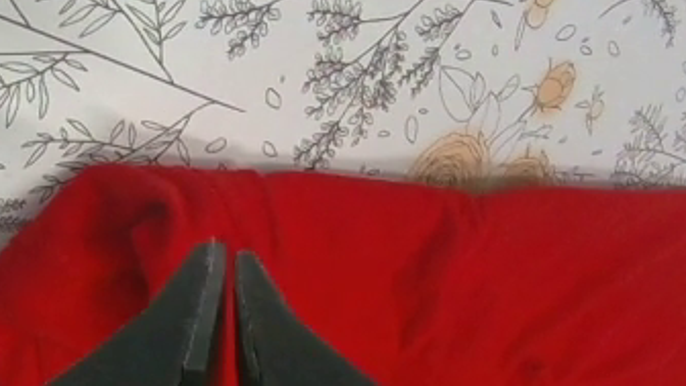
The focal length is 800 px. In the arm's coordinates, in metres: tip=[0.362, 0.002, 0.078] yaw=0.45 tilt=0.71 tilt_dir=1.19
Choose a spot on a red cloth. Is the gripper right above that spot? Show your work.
Red cloth: at (525, 295)
Spot straight below the gripper: (96, 157)
Gap right in the image ~ 0.167 m
Gap up in the image ~ -0.093 m
Image right, in the arm's axes = (cos(yaw), sin(yaw)) = (cos(0.45), sin(0.45)) = (0.900, 0.435)
Image up, in the arm's axes = (-sin(yaw), cos(yaw)) = (-0.435, 0.900)
Move = gap right * image right + gap up * image up = 0.167 * (0.900, 0.435) + (-0.093) * (-0.435, 0.900) = (0.191, -0.011) m
Goal = tip + move = (0.362, 0.002) + (0.191, -0.011) = (0.553, -0.009) m
Distance to move = sqrt(0.191**2 + (-0.011)**2) = 0.191 m
Lined up (within 0.02 m)? 0.191 >= 0.02, so no
